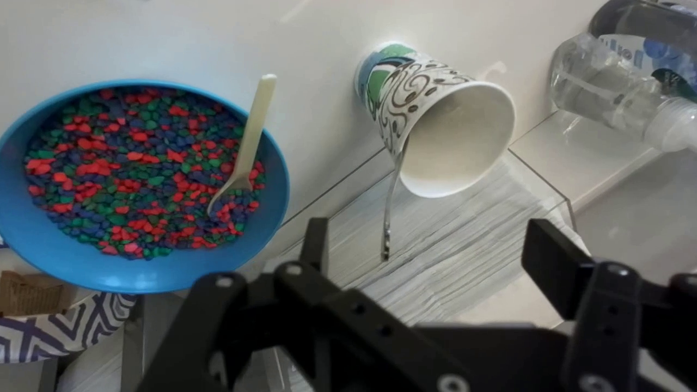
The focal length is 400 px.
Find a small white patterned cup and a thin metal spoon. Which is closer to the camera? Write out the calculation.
Small white patterned cup: pixel (405, 90), depth ≈ 25.9 cm
Thin metal spoon: pixel (388, 212), depth ≈ 37.2 cm
Comparison: 25.9 < 37.2
Answer: small white patterned cup
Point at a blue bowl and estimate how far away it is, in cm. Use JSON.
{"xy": [136, 280], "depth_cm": 30.6}
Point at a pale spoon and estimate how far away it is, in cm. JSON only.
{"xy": [250, 136], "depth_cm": 25.0}
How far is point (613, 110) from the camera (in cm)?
36.0
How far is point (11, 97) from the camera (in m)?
0.252
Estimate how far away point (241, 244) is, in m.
0.328
